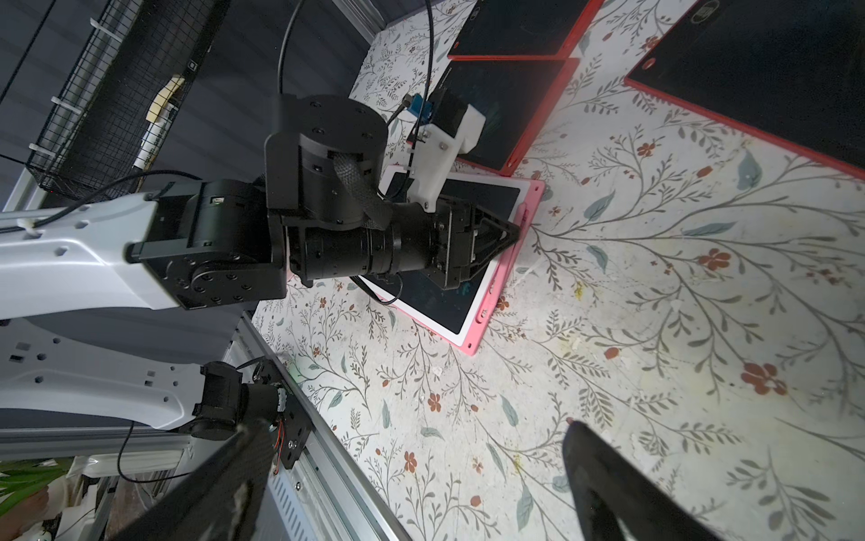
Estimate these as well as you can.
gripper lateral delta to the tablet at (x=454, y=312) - right 37 millimetres
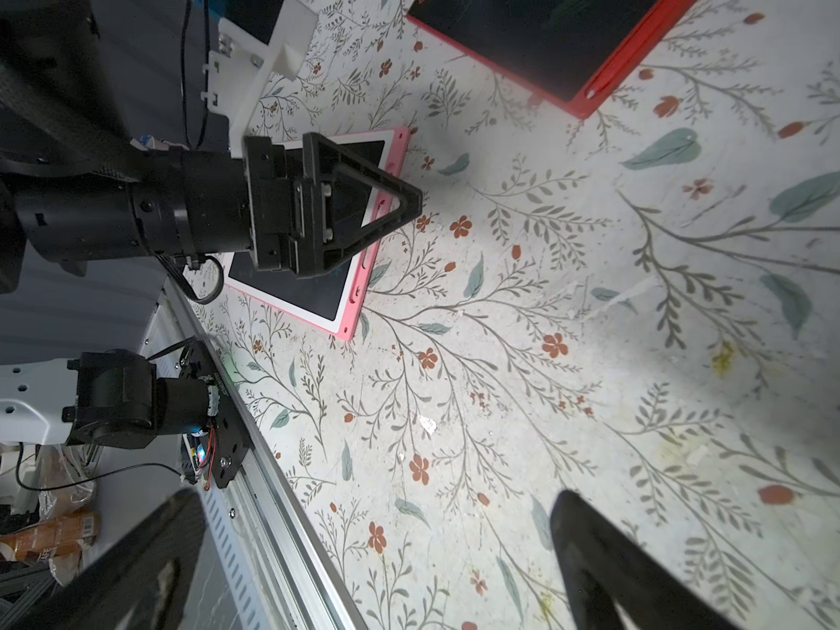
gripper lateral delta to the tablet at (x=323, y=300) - left 58 millimetres
